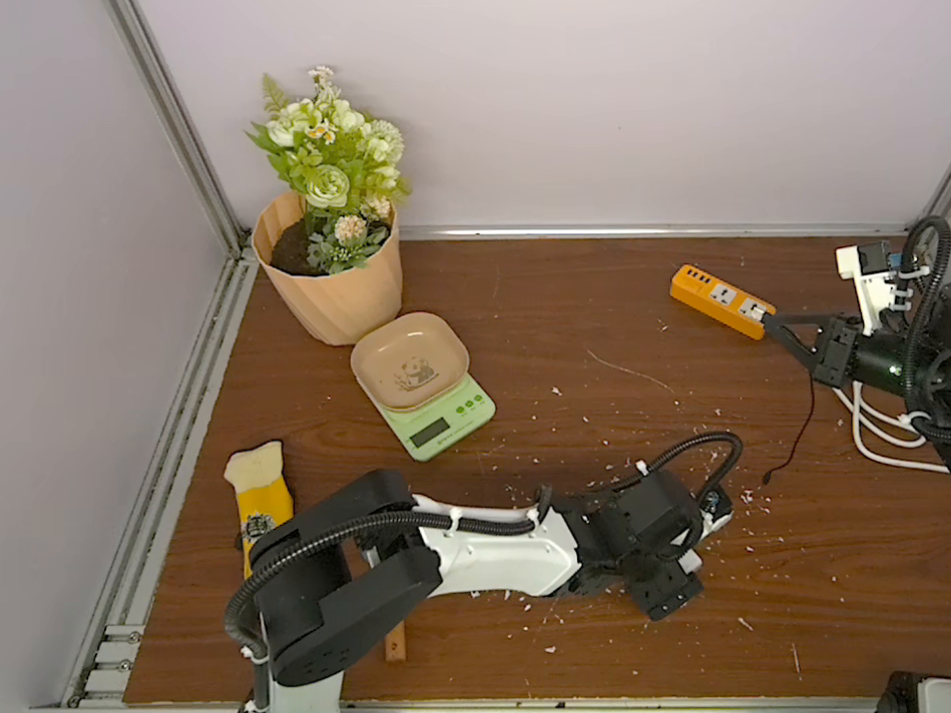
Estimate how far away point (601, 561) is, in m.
0.639
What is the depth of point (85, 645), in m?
0.874
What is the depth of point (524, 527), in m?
0.579
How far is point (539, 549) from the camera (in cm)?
58.7
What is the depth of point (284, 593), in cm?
47.8
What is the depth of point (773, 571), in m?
0.872
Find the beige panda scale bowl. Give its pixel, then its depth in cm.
(410, 359), 102.9 cm
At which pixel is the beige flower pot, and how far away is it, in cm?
(364, 303), 99.2 cm
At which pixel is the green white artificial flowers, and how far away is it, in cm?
(345, 166), 94.0 cm
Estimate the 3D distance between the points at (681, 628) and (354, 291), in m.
0.580
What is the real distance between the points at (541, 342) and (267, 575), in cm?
69.1
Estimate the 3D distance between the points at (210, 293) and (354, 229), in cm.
40.2
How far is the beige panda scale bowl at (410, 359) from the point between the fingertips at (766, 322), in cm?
49.4
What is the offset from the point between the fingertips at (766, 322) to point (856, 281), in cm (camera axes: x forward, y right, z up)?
-7.3, 6.6, 4.3
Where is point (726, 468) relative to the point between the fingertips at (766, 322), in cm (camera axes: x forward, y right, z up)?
-6.0, -5.9, -14.5
